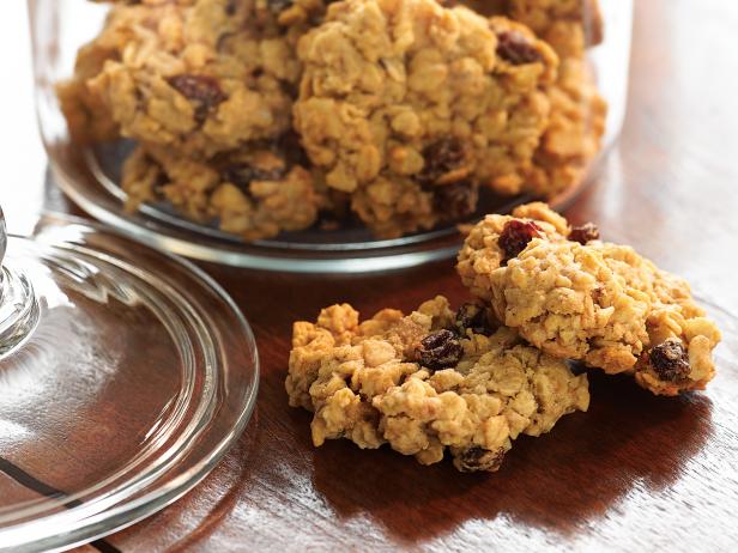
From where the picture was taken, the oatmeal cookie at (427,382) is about 0.420 metres away.
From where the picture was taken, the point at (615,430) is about 0.440 metres away.
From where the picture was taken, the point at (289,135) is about 0.483 metres away.
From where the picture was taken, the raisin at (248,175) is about 0.482 metres away.
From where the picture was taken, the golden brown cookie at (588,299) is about 0.420 metres away.
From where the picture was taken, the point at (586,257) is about 0.429 metres away.
